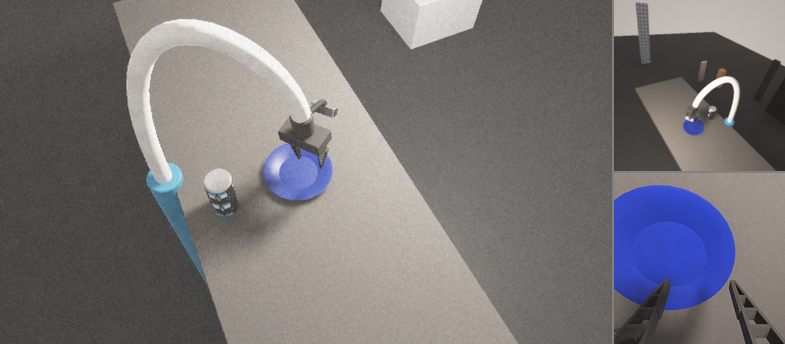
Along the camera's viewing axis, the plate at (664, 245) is 17 cm out.
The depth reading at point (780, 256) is 20 cm.
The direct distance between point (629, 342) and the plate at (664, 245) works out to 19 cm.
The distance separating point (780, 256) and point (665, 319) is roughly 23 cm.
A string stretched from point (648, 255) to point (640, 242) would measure 2 cm.
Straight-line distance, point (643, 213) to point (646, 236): 3 cm.
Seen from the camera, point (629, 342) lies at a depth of 23 cm.
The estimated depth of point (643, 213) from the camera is 15 cm.
